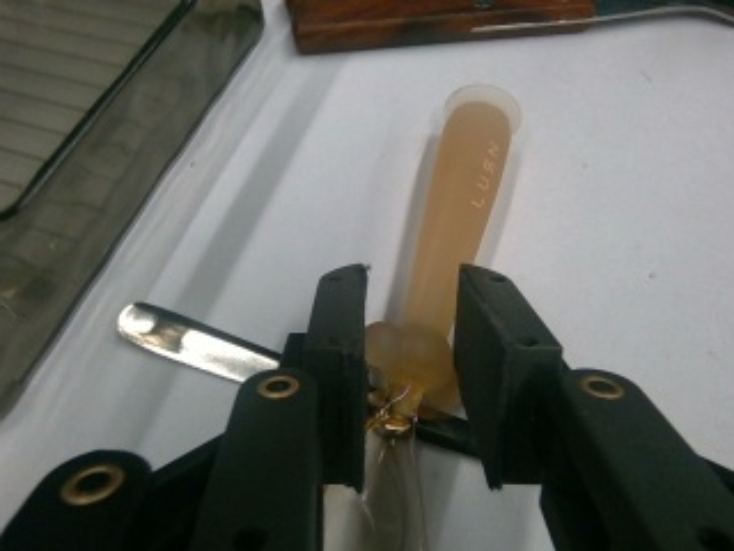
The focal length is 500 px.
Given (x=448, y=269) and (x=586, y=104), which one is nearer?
(x=448, y=269)

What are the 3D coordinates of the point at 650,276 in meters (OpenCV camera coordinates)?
(0.070, 0.000, 0.123)

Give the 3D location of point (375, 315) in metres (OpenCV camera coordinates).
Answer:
(0.002, 0.008, 0.104)

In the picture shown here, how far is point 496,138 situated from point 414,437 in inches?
3.05

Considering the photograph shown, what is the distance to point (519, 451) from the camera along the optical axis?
0.234 feet

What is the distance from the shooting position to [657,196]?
134 mm

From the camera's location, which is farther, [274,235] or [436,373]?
[274,235]

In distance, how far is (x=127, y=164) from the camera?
0.402 ft

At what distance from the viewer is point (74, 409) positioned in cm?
11.0

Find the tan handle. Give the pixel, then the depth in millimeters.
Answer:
(453, 216), 110 millimeters

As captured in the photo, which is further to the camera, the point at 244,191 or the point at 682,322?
the point at 244,191

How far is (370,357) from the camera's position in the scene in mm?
91

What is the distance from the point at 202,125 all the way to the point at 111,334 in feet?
0.22

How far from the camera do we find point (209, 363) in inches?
4.49

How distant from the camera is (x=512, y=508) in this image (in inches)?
3.91

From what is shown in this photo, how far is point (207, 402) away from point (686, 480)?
3.59 inches

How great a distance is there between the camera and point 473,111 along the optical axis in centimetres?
13.1

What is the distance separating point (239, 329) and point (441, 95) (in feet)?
0.31
